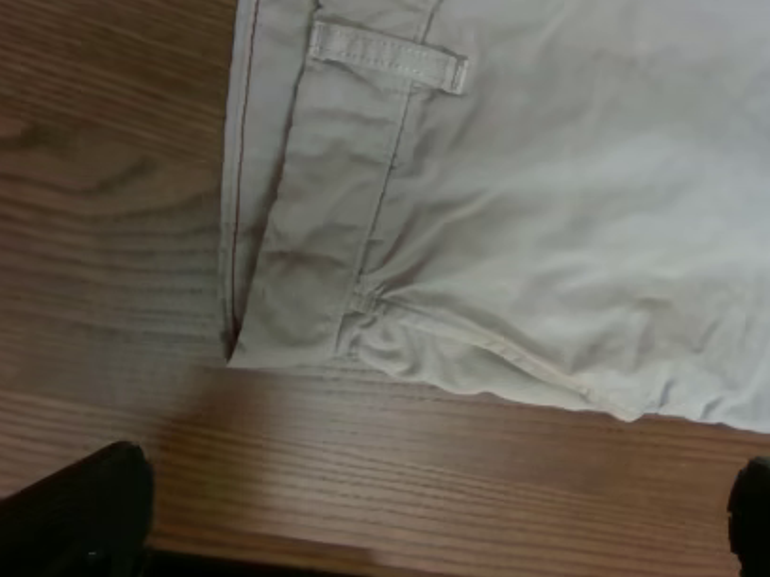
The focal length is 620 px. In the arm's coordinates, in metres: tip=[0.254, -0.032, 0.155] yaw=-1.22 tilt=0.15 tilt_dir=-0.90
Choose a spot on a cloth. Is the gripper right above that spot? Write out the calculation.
Cloth: pixel (635, 181)
Going straight down, the gripper lands at: (390, 190)
Error right in the image ≈ 0.099 m
Error up in the image ≈ 0.000 m
Image right, in the arm's axes = (cos(yaw), sin(yaw)) = (cos(-1.22), sin(-1.22)) = (0.344, -0.939)
Image up, in the arm's axes = (-sin(yaw), cos(yaw)) = (0.939, 0.344)
Move = error right × image right + error up × image up = 0.099 × (0.344, -0.939) + 0.000 × (0.939, 0.344) = (0.034, -0.093) m
New position = tip + move = (0.254, -0.032) + (0.034, -0.093) = (0.288, -0.125) m
Length of the move = √(0.034² + (-0.093)²) = 0.099 m
Lined up (within 0.02 m)? 0.099 ≥ 0.02, so no
